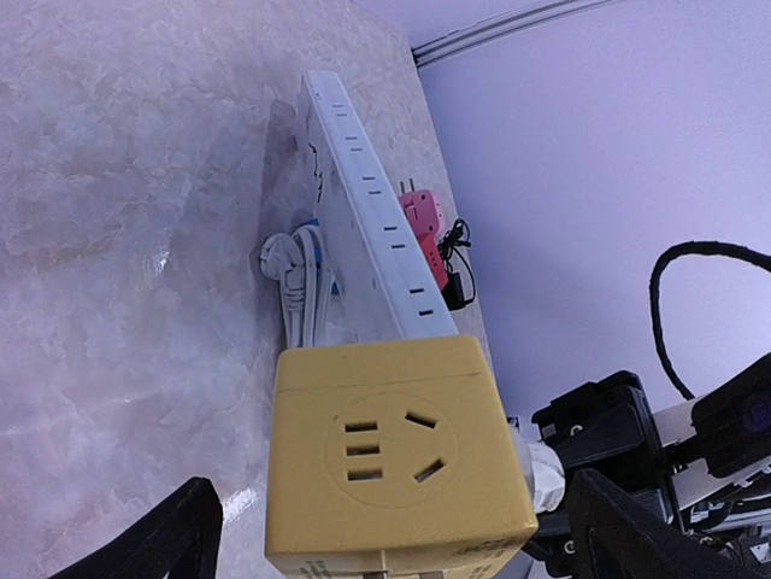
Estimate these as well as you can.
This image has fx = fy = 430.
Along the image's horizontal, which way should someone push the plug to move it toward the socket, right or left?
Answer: left
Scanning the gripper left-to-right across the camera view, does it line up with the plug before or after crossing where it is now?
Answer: after
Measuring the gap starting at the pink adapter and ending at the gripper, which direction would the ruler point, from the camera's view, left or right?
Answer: left
